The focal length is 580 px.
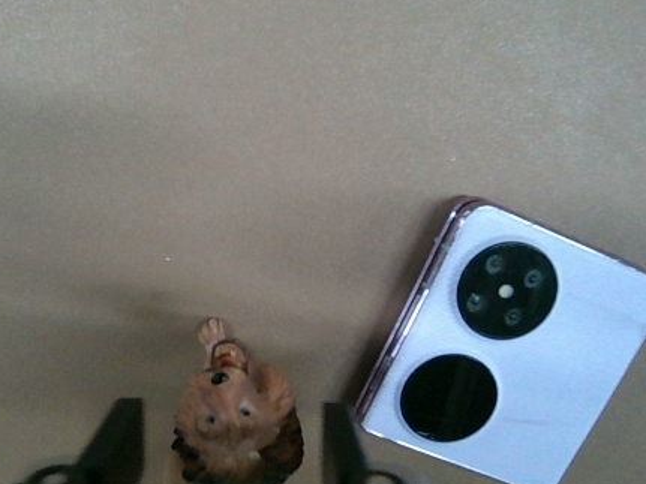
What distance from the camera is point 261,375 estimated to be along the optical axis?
0.14 metres

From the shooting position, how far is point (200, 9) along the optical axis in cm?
17.0

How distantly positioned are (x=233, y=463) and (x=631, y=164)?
0.15 metres

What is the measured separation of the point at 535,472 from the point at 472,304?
0.07m

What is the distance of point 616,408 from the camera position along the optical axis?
0.712 feet

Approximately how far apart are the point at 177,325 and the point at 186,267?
0.068 feet

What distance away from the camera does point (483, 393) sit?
191 mm

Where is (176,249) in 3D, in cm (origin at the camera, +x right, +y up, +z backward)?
(-4.8, -0.2, -18.5)

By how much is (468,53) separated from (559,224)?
0.209ft

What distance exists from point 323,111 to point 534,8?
0.07 meters

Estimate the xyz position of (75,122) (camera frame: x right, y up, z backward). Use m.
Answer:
(-0.077, 0.037, -0.173)

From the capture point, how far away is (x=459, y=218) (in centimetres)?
18.1

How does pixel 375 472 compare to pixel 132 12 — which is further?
pixel 132 12

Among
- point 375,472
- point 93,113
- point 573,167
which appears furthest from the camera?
point 573,167

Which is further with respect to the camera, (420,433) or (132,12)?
(420,433)

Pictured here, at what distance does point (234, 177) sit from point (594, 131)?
11.5 centimetres

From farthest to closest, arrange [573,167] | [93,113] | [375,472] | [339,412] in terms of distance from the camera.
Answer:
[573,167] > [93,113] > [339,412] > [375,472]

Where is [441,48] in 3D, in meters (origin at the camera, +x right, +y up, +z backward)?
(0.036, 0.059, -0.180)

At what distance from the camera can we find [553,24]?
18.2 cm

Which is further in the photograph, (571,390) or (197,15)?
(571,390)

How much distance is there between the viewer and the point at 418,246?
0.639 feet

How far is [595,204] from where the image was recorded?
197 mm

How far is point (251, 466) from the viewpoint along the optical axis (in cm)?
12.8
